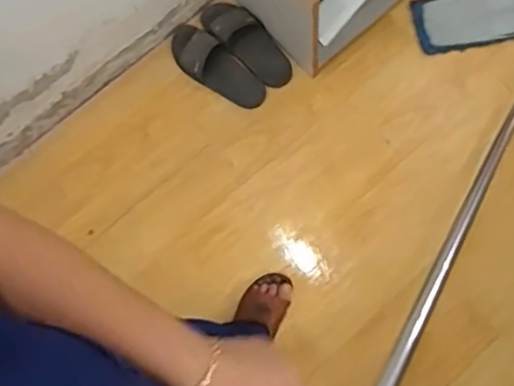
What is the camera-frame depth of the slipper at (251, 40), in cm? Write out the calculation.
Edges: (209, 6), (290, 80)
Actual span across the view ≈ 25.5 cm
Span in pixels = √((290 − 209)² + (80 − 6)²) = 110 px
Focal length ≈ 620 px
Depth = focal length × actual span / span in pixels = 620 × 25.5 / 110 = 143.7 cm
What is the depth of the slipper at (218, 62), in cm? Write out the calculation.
Edges: (173, 36), (264, 99)
Actual span across the view ≈ 25.4 cm
Span in pixels = √((264 − 173)² + (99 − 36)²) = 111 px
Depth = focal length × actual span / span in pixels = 620 × 25.4 / 111 = 141.9 cm
